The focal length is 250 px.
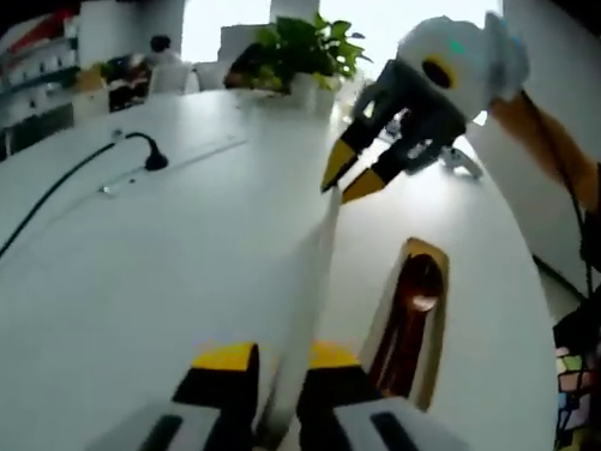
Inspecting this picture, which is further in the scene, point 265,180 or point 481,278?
point 265,180

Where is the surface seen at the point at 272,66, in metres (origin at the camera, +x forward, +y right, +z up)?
(0.721, -0.081, 0.536)

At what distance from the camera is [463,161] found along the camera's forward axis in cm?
54.7

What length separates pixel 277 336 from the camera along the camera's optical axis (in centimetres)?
15.3

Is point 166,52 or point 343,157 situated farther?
point 166,52

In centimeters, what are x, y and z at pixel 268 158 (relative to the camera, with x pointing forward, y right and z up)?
(38.2, -5.0, 10.4)

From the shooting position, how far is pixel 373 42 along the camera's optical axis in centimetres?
181.4

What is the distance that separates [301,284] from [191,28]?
159.31 inches

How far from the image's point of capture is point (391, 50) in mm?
1784

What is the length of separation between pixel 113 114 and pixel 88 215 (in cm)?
65.6

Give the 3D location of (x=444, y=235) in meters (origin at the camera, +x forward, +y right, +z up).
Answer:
(0.290, 0.189, -0.012)

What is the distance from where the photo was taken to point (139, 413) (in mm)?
89

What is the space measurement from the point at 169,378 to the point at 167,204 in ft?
0.63

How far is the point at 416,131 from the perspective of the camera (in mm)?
172

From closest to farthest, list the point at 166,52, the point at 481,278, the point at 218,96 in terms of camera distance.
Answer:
the point at 481,278 → the point at 218,96 → the point at 166,52

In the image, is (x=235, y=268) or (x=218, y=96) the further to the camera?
(x=218, y=96)

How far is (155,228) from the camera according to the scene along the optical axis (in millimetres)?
214

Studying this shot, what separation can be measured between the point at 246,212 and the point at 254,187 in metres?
0.06

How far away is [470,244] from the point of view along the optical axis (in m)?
0.29

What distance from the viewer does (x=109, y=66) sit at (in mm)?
1659

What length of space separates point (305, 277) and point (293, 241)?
4.4 centimetres

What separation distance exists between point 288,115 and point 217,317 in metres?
0.64

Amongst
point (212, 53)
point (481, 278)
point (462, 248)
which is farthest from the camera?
point (212, 53)
